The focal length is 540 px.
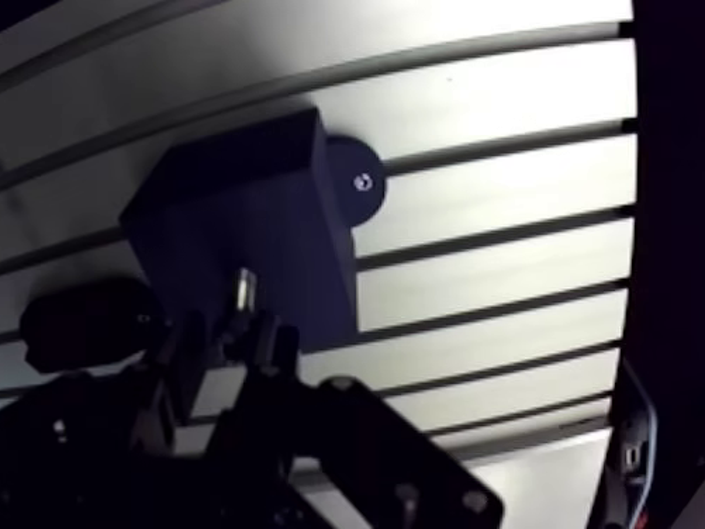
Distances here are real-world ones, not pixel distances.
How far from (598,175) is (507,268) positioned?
7.2 cm

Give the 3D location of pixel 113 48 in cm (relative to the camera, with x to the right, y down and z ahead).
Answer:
(-10.7, -9.9, 21.4)

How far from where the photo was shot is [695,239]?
139.6 centimetres

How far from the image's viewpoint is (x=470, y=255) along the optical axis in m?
0.283

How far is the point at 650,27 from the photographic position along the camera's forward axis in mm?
1058

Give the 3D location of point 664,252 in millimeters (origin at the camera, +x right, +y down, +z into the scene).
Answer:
(933, -41, 1414)

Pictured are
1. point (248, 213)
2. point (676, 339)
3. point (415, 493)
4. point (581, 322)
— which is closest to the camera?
point (415, 493)

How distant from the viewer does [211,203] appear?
183mm

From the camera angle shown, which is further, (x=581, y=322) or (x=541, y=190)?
(x=581, y=322)

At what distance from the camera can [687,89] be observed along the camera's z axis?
3.749 ft

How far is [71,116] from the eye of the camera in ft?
0.752

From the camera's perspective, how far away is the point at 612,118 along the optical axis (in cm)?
24.0

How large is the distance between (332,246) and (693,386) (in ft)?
6.951

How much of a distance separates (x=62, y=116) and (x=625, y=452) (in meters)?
0.448

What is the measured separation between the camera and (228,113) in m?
0.236

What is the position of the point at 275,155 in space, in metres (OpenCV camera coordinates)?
(-0.028, -0.040, 0.195)

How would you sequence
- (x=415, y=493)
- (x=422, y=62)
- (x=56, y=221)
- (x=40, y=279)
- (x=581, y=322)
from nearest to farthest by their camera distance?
(x=415, y=493)
(x=422, y=62)
(x=56, y=221)
(x=40, y=279)
(x=581, y=322)

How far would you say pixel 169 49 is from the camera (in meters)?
0.217

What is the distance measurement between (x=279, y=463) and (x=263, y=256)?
0.357ft

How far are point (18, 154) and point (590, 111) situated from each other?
289 millimetres

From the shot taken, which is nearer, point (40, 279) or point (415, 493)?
point (415, 493)

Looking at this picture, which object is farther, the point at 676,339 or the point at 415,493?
the point at 676,339

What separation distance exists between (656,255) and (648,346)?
387 millimetres
